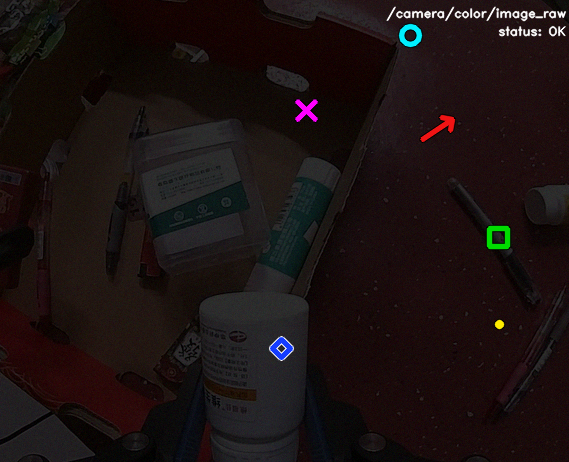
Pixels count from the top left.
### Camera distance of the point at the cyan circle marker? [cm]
30 centimetres

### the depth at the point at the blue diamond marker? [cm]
9 centimetres

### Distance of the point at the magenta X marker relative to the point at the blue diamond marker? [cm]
23 centimetres

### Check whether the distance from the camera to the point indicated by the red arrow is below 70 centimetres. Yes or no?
yes

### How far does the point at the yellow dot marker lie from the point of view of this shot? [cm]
25 centimetres

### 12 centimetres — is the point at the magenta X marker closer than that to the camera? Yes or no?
no

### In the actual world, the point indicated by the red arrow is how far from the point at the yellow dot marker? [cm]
18 centimetres

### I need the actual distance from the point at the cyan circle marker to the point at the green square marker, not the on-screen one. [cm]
21 centimetres

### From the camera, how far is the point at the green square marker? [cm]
25 centimetres

